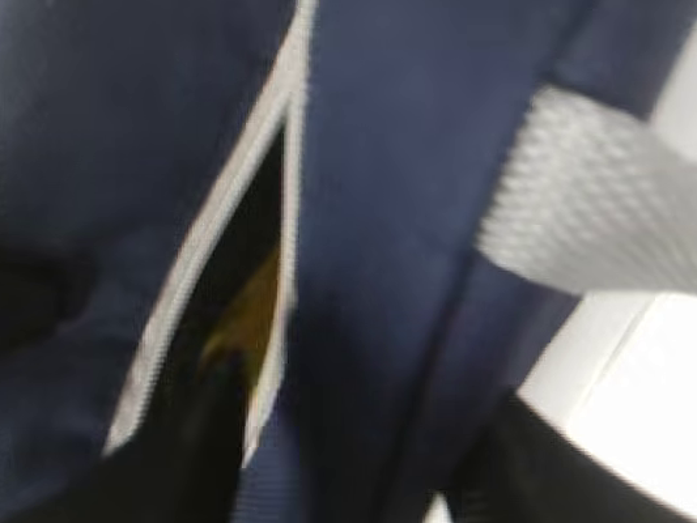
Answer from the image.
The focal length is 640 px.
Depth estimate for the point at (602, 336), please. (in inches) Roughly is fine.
11 in.

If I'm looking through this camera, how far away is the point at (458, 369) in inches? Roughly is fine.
4 in.

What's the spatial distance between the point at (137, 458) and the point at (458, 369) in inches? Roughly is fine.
2 in.

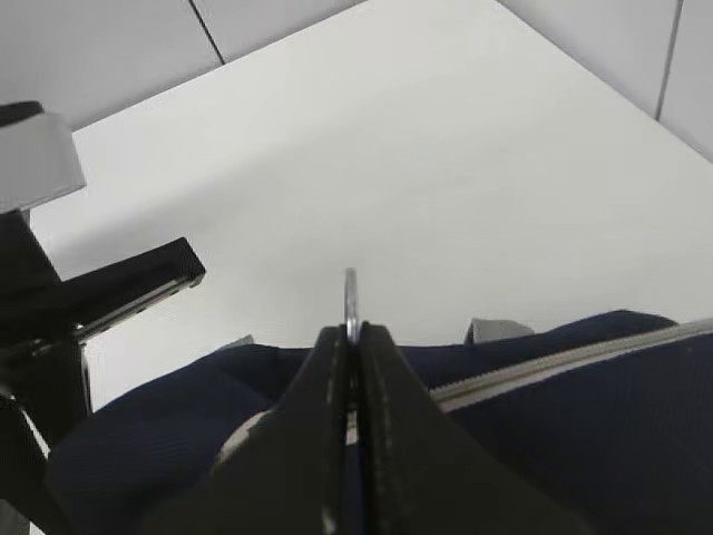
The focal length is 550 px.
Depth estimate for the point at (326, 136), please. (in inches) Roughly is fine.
23 in.

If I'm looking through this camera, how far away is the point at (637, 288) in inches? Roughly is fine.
15 in.

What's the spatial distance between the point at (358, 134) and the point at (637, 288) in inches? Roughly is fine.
12 in.

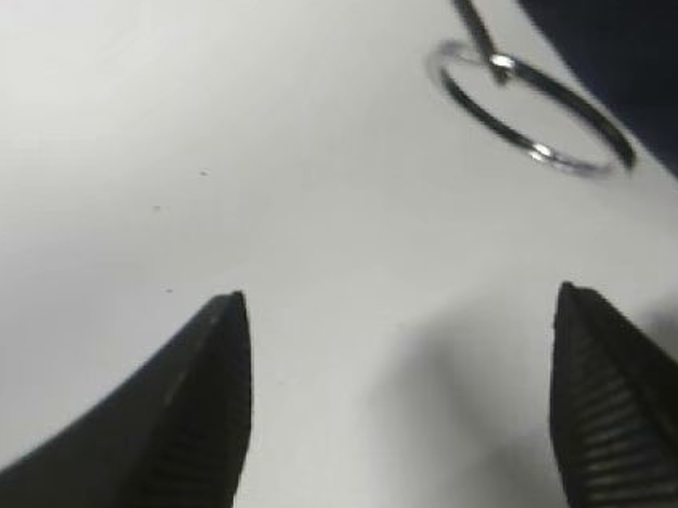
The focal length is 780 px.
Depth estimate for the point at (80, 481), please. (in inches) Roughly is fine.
3 in.

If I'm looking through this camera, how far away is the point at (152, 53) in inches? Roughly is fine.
9 in.

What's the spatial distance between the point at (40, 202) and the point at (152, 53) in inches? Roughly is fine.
2 in.

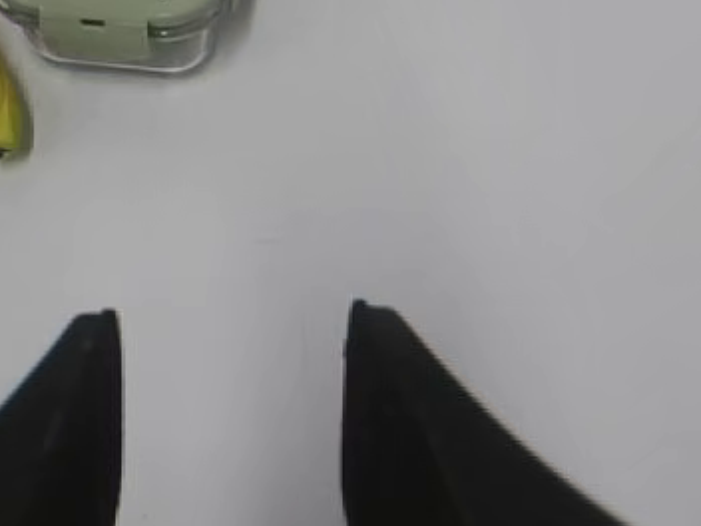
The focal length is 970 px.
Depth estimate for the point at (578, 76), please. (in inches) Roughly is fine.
18 in.

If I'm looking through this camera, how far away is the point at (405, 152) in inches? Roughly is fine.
17 in.

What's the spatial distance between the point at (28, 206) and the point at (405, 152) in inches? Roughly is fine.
6 in.

